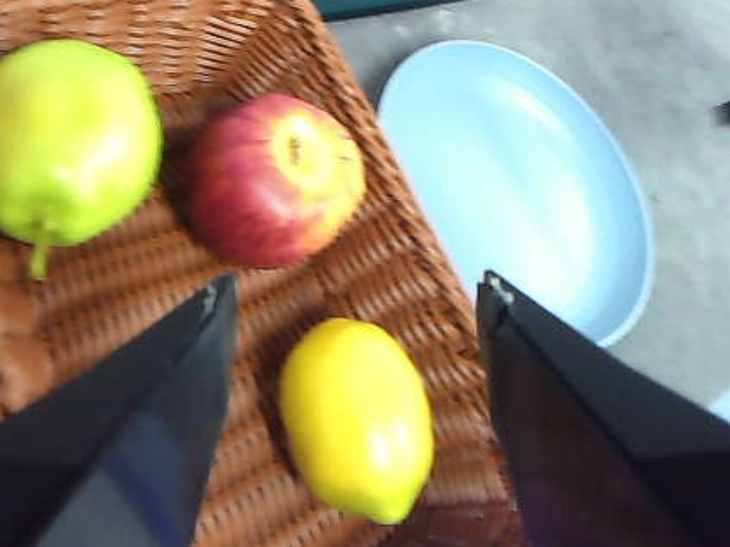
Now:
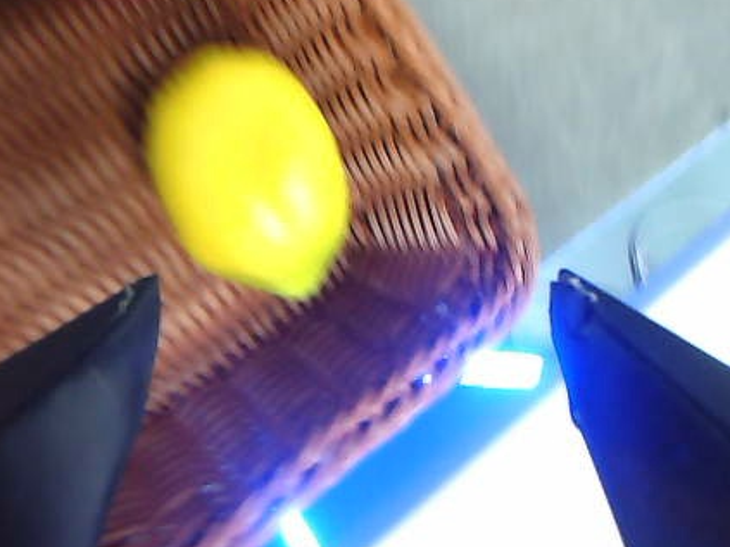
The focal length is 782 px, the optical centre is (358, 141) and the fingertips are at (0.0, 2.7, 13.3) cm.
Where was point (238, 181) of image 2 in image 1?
[364, 413]
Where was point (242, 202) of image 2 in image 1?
[362, 429]
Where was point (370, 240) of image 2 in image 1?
[429, 495]
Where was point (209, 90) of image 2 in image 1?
[343, 342]
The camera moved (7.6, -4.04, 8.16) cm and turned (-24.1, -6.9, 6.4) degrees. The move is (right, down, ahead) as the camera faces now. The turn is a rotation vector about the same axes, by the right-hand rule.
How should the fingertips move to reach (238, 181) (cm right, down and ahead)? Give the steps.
Match in image 1: (364, 413)
Lens distortion: small
Corrected for the turn = (364, 413) rotated by (24.1, 6.9, -6.4) degrees = (468, 67)
Parallax in x = 468 - 238 = 230 px
Pixels from centre = 468 - 358 = 110 px
Depth = (focal length · move right - pixels from centre · move ahead) / parallax = (782 · 7.6 - 110 · 8.16) / 230 = (5943.2 - 897.6) / 230 = 5045.6 / 230 = 21.9 cm
Right of the camera = (x - centre x) · depth / focal length = (238 - 358) · 21.9 / 782 = -3.4 cm
Down from the camera = (y - centre y) · depth / focal length = (181 - 141) · 21.9 / 782 = 1.1 cm
From the fingertips = (right, down, depth) - fingertips = (-3.4, 1.1, 21.9) - (0.0, 2.7, 13.3) = (-3.4, -1.6, 8.6) cm
If I closed now, would that point be between the fingertips? no
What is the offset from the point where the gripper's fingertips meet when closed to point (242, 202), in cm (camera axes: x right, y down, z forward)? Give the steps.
Match in image 1: (362, 429)
Lens distortion: small
Corrected for the turn = (362, 429) rotated by (24.1, 6.9, -6.4) degrees = (467, 82)
Parallax in x = 467 - 242 = 225 px
Pixels from centre = 467 - 358 = 109 px
Depth = (focal length · move right - pixels from centre · move ahead) / parallax = (782 · 7.6 - 109 · 8.16) / 225 = (5943.2 - 889.44) / 225 = 5053.76 / 225 = 22.5 cm
Right of the camera = (x - centre x) · depth / focal length = (242 - 358) · 22.5 / 782 = -3.3 cm
Down from the camera = (y - centre y) · depth / focal length = (202 - 141) · 22.5 / 782 = 1.8 cm
From the fingertips = (right, down, depth) - fingertips = (-3.3, 1.8, 22.5) - (0.0, 2.7, 13.3) = (-3.3, -0.9, 9.2) cm
If I closed now, would that point be between the fingertips? no
